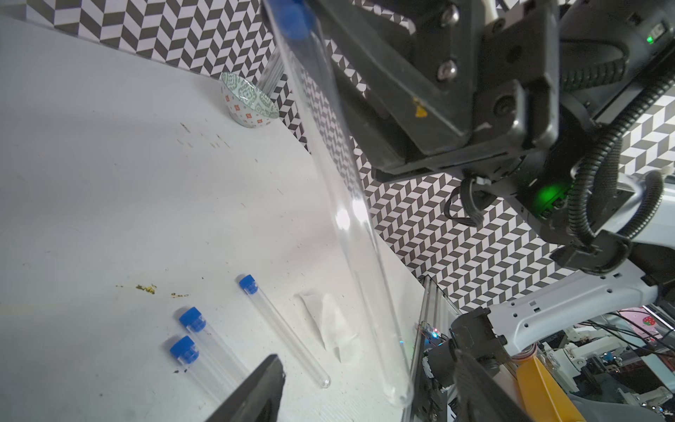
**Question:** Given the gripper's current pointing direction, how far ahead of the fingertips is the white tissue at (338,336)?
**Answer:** 178 millimeters

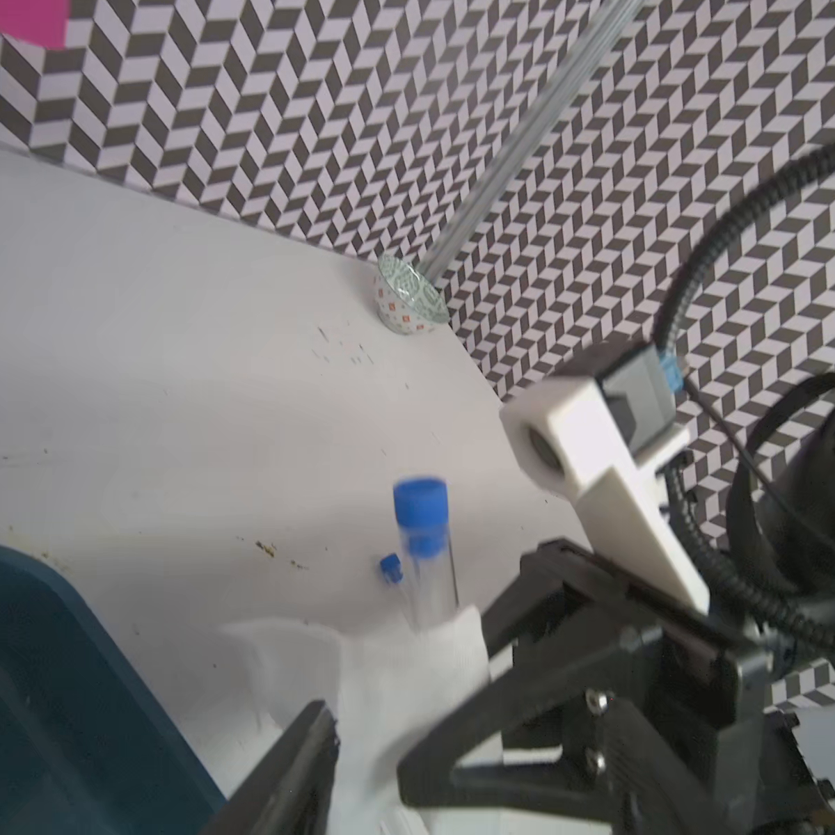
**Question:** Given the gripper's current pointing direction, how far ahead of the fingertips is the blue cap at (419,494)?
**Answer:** 57 millimeters

